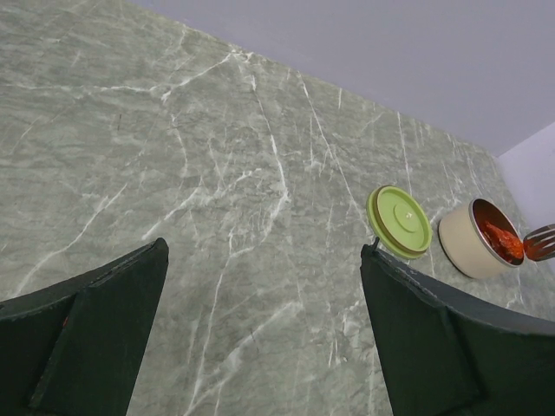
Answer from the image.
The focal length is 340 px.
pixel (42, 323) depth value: 7.2 cm.
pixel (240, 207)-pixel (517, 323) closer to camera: Pixel (517, 323).
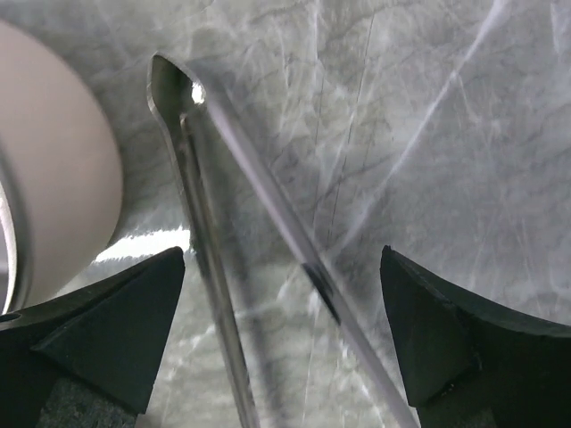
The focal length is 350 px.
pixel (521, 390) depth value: 5.8 cm.
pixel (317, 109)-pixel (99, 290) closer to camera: Pixel (99, 290).
